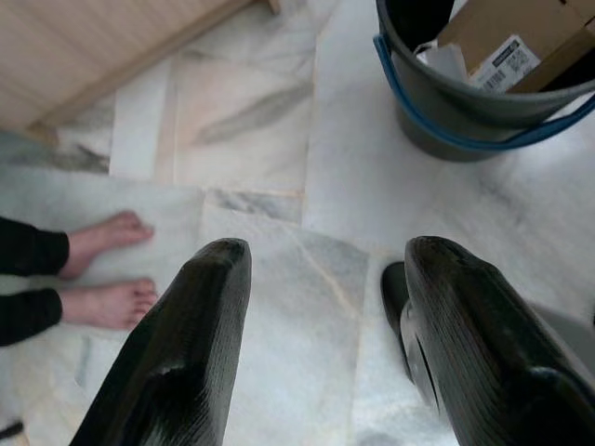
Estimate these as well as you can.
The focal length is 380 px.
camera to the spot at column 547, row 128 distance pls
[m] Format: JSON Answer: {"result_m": 0.444}
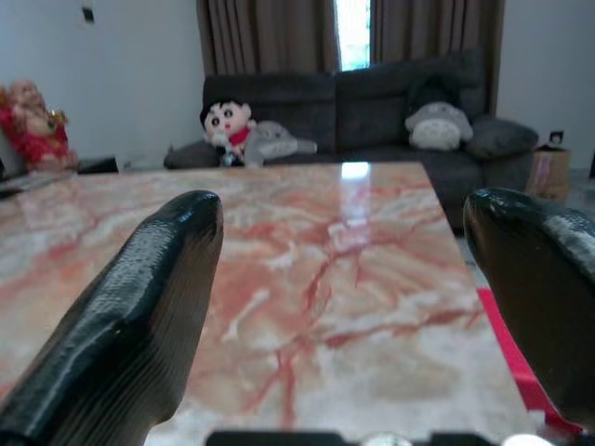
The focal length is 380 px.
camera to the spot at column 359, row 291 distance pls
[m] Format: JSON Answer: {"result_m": 0.357}
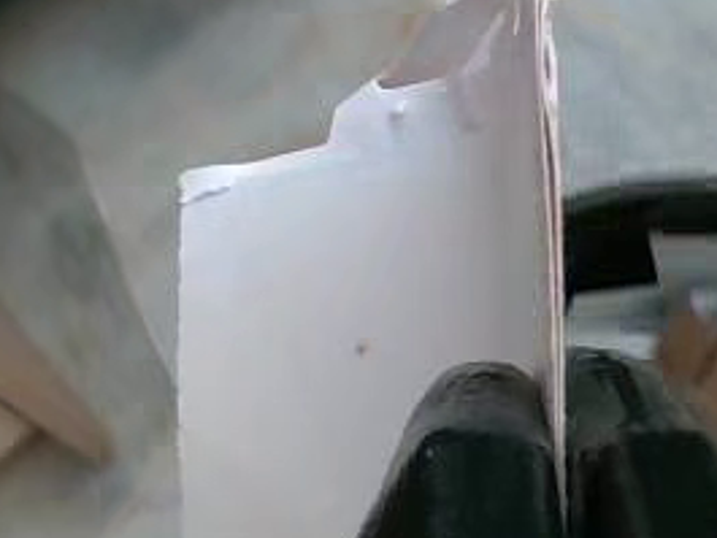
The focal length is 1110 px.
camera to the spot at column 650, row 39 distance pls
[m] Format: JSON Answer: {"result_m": 0.862}
